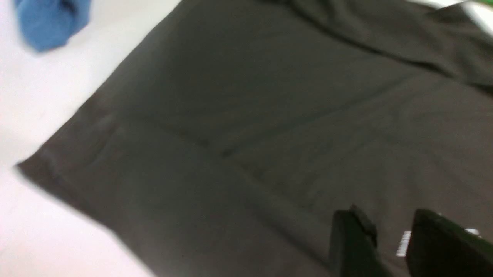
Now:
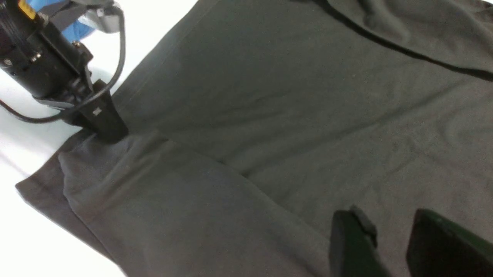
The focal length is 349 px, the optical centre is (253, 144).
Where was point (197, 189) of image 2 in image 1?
[182, 168]
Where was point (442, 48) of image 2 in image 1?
[397, 44]
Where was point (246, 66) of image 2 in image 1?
[225, 60]
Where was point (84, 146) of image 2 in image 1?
[73, 131]
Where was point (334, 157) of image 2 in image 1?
[304, 138]
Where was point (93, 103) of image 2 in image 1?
moved
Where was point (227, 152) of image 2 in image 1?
[208, 135]
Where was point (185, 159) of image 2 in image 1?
[170, 142]
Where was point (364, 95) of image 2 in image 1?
[330, 85]
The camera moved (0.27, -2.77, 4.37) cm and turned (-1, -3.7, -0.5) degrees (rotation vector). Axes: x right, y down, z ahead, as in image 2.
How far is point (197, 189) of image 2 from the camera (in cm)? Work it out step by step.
In image 1: (182, 168)
Lens distortion: small
With the camera's turn undone = (182, 168) rotated by (1, 3.7, 0.5) degrees = (205, 161)
Disparity in y = 161 - 189 = -28 px
Pixels from centre = 161 - 144 = 17 px
Depth = (focal length * move down - pixels from centre * move ahead) / disparity = (349 * (-2.77) - 17 * 4.37) / (-28) = (-966.73 - 74.29) / (-28) = -1041.02 / (-28) = 37.2 cm
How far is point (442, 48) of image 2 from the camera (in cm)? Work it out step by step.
In image 1: (397, 44)
Lens distortion: small
With the camera's turn undone = (397, 44) rotated by (1, 3.7, 0.5) degrees = (426, 36)
Disparity in x = 426 - 442 = -16 px
Pixels from centre = 426 - 253 = 173 px
Depth = (focal length * move right - pixels from centre * move ahead) / disparity = (349 * 0.27 - 173 * 4.37) / (-16) = (94.23 - 756.01) / (-16) = -661.78 / (-16) = 41.4 cm
